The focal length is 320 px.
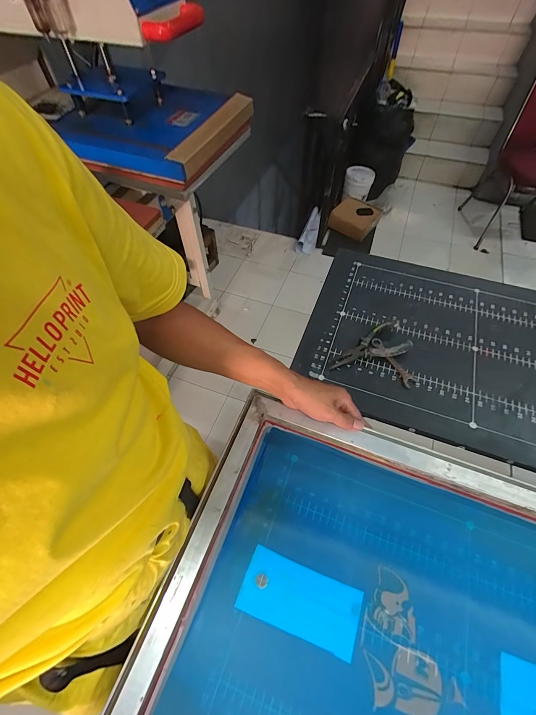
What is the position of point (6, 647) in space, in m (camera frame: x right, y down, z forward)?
(-0.160, 0.178, 0.192)

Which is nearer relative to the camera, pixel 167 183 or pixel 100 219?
pixel 100 219

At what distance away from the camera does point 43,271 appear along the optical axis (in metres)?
0.191

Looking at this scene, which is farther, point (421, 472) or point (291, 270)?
point (291, 270)

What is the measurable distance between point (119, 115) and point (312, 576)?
1.165 metres

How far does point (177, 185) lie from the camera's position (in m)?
0.800

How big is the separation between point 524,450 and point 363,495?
0.267 meters

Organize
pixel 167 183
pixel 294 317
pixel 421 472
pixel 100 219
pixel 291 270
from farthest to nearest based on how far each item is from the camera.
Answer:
pixel 291 270, pixel 294 317, pixel 167 183, pixel 421 472, pixel 100 219

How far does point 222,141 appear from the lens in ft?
2.790

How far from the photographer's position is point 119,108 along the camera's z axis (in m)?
0.864

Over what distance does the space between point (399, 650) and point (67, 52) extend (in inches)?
56.04

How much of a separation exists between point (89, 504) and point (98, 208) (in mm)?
214

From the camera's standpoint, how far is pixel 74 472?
0.202 metres

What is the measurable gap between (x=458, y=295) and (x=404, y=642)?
1.986 ft

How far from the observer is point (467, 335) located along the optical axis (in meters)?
0.601

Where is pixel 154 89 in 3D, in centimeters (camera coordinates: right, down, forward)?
(-33.8, -79.7, 93.9)

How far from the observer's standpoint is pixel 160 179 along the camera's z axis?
80.1cm

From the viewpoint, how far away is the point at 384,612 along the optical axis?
1.237ft

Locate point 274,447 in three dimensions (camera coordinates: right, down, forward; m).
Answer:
(0.010, 0.139, 0.489)

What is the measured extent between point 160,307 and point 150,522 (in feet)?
0.735

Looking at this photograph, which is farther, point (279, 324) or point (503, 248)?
point (503, 248)

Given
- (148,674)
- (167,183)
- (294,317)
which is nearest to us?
(148,674)

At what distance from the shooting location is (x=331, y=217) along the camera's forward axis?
2.471 metres
